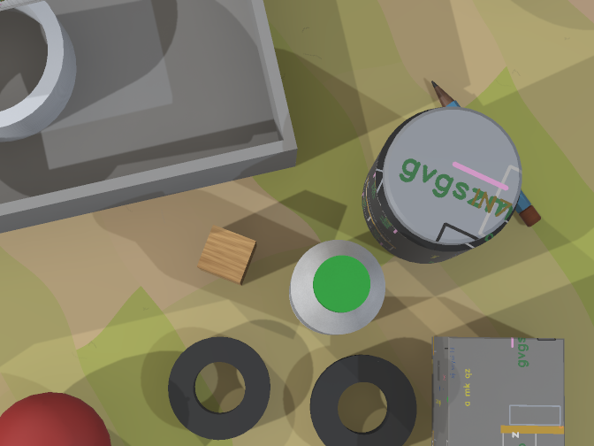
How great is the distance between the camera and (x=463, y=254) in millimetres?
785

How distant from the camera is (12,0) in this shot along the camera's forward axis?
698 millimetres

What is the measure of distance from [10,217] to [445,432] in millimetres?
283

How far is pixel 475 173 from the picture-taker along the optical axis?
656mm

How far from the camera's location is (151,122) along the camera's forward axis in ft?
2.581

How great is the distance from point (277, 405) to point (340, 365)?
50mm

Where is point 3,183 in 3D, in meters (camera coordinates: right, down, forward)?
(-0.186, -0.025, 0.781)

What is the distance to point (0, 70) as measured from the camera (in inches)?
31.03

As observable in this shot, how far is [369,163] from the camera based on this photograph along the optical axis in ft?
2.591

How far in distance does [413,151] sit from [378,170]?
2.6 centimetres

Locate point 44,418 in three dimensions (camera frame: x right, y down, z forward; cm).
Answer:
(-14.6, 11.2, 71.0)

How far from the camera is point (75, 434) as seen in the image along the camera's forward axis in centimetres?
71.0

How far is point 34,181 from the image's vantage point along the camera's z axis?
78.2cm

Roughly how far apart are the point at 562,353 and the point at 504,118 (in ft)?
0.552

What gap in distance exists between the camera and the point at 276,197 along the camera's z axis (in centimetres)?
78.7

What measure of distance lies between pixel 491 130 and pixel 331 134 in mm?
156

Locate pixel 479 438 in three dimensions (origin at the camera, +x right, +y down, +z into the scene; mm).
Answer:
(103, 122, 700)

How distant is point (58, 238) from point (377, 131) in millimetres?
215
